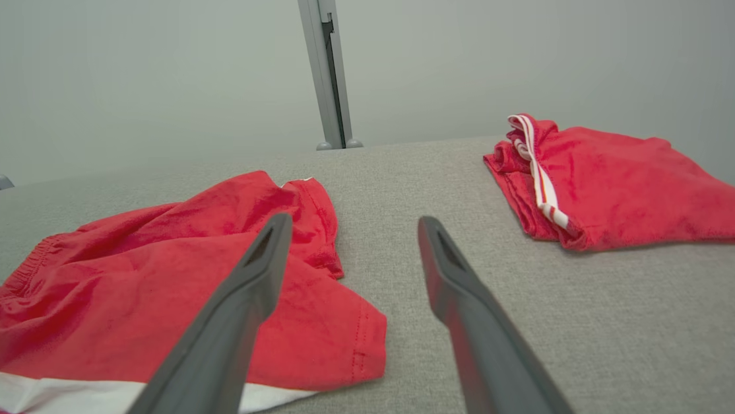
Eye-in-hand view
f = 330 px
depth of the spot at x=531, y=173: 12.8 inches
depth at the spot at x=305, y=396: 7.4 inches
the folded shorts at x=623, y=184 range from camera: 11.2 inches
less depth (the spot at x=608, y=163 vs the spot at x=88, y=345): The spot at x=88, y=345
the spot at x=215, y=363 depth: 2.4 inches
